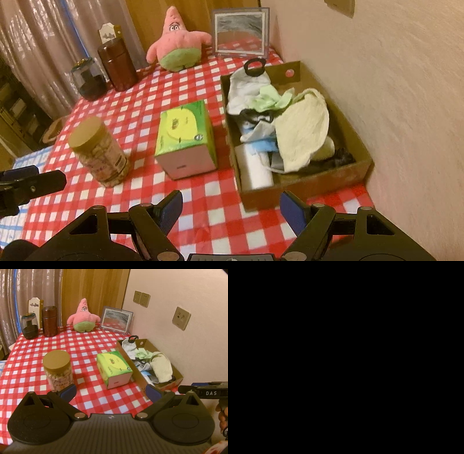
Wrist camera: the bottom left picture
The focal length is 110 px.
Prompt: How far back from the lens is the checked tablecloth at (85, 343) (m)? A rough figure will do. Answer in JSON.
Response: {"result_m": 0.62}

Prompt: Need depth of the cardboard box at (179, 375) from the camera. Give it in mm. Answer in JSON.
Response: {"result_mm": 436}

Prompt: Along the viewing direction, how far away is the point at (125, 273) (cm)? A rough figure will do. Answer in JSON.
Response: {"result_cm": 64}

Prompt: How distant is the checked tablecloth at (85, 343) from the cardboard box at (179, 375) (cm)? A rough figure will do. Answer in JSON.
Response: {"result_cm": 54}

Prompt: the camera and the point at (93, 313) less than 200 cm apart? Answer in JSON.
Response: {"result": true}

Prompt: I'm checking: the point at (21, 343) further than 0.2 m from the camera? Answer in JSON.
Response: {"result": true}

